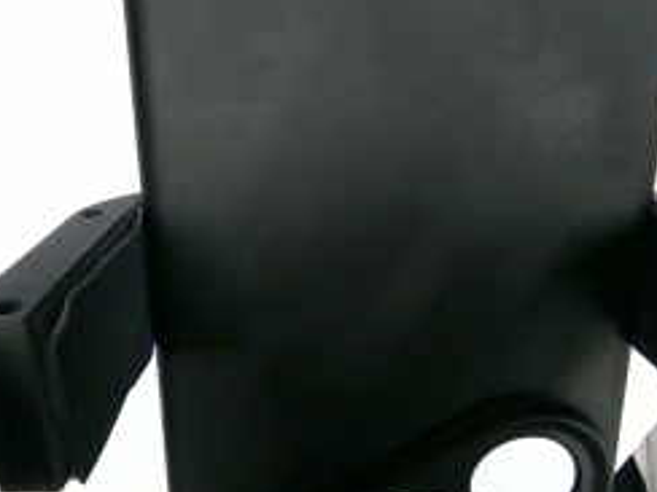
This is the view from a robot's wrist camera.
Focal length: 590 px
If you stretched a string from point (216, 302) straight to the case seen at (405, 146), how long would it be? Measure in millimeters. Leave out the unit.
=> 34
what depth is point (14, 138) at
Measure in millimeters. Leave out the unit.
=> 192
Need depth of point (634, 428) from the camera. Measure in millimeters. Leave out the unit.
=> 237
